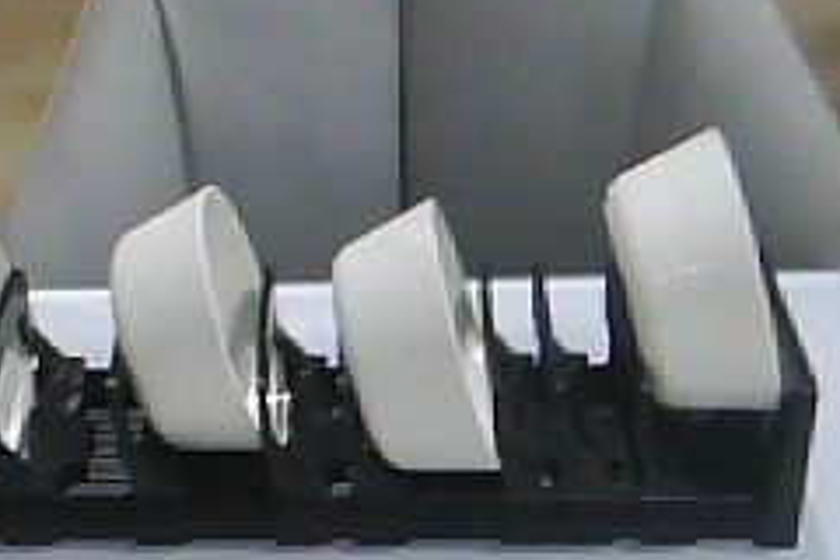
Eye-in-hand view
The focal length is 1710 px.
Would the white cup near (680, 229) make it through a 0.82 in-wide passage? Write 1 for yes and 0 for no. 0
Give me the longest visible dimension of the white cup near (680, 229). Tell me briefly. 4.1 in.
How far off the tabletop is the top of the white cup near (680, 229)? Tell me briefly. Its top is 5.8 in up.
